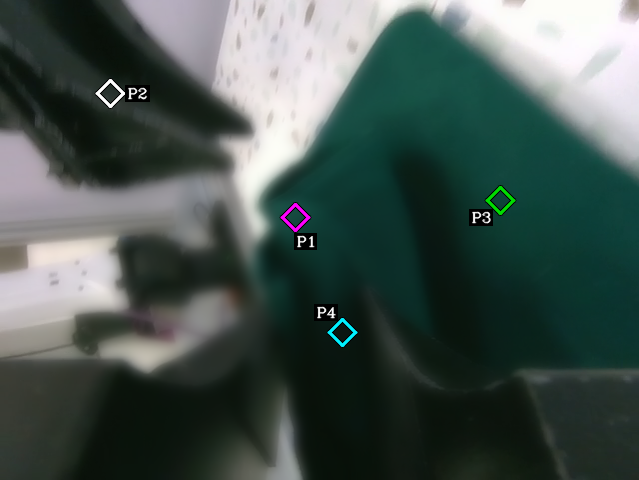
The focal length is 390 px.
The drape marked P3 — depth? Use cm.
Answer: 16.3
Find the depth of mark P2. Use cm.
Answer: 18.7
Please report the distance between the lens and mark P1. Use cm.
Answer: 14.0
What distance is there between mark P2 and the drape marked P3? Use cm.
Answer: 18.7
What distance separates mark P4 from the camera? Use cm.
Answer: 12.8
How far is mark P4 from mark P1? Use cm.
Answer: 4.3
